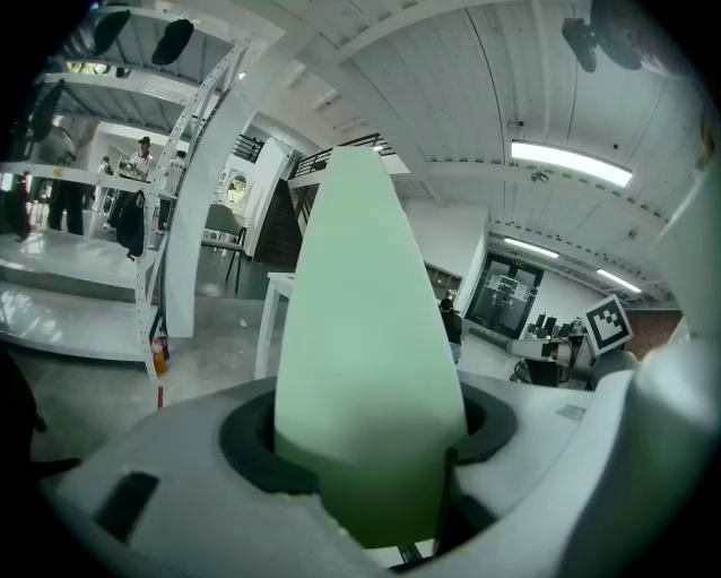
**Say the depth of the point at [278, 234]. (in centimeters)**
About 379.0 cm from the camera.

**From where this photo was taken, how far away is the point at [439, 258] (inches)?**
Looks like 130.9 in.

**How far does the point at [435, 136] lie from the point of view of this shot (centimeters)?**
Roughly 167.0 cm from the viewpoint.

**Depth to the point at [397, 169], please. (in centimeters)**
The depth is 261.9 cm.

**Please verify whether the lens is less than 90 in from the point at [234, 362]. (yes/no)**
Yes.

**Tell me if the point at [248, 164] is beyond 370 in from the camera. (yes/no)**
No.

